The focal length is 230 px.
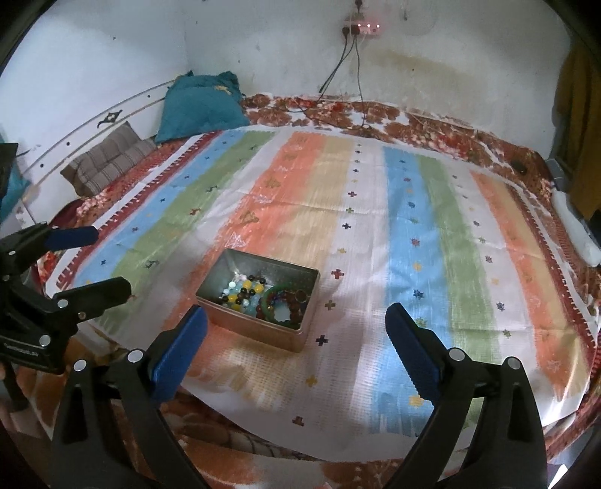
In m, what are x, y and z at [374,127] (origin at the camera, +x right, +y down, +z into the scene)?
(0.293, -0.466, 0.792)

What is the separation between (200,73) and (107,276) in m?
1.22

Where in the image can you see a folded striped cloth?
[109,158]

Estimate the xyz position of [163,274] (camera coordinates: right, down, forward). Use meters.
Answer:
(-0.237, 0.049, 0.348)

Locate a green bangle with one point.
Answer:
(278, 303)

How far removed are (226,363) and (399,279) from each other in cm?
28.6

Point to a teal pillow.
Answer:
(199,107)

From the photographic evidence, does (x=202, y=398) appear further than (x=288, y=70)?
No

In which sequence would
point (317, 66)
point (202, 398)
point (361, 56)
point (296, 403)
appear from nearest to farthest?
1. point (202, 398)
2. point (296, 403)
3. point (361, 56)
4. point (317, 66)

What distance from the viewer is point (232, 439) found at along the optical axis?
14.4 centimetres

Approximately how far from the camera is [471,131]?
2.484 ft

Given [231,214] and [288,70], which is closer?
[231,214]

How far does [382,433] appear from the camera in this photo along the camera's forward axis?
7.12 inches

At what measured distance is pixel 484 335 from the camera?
0.26 metres

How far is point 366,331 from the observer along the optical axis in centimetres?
28.2

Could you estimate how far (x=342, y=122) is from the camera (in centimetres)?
81.7

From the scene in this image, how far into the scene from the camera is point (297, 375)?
0.24 m

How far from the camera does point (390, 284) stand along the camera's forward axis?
1.120ft

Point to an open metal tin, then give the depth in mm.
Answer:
(216, 278), 306 mm

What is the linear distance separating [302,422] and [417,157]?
2.530ft

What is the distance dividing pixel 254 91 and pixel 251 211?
0.94 metres
